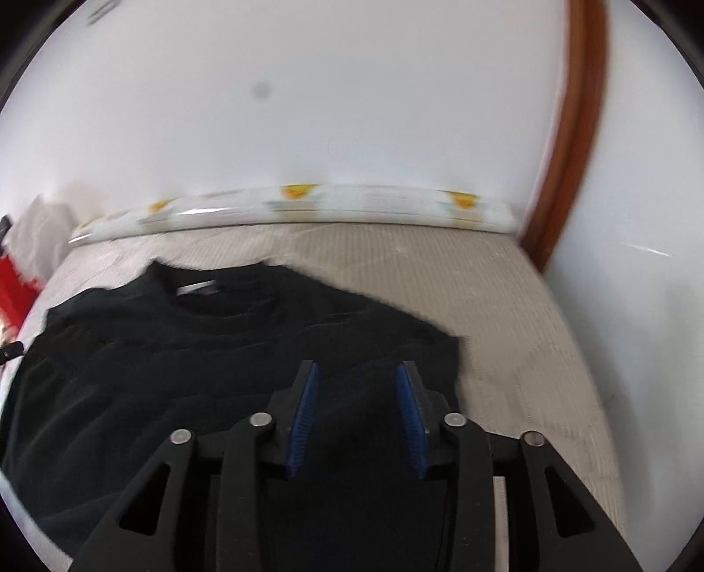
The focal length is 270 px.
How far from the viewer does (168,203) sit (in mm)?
355

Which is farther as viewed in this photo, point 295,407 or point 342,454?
point 342,454

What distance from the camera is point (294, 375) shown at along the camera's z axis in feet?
0.668

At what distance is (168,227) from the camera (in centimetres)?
35.8

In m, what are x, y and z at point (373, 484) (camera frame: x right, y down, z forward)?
(0.011, 0.121, 0.146)

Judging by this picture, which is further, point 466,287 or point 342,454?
point 466,287

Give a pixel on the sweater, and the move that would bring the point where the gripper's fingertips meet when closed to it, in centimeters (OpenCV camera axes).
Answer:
(176,352), offset (-17.1, 1.4, 8.2)

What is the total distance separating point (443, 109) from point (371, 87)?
0.359ft

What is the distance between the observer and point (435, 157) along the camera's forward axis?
365 mm

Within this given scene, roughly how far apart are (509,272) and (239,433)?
365 mm

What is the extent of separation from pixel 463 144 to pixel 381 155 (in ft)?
0.428

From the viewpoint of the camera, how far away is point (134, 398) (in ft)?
0.564

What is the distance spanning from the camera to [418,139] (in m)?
0.346

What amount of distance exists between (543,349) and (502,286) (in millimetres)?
98

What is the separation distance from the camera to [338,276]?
30.5cm

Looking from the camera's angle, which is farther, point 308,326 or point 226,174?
point 226,174

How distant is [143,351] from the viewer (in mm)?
207

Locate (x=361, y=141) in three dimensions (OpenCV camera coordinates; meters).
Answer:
(0.007, -0.230, 0.349)
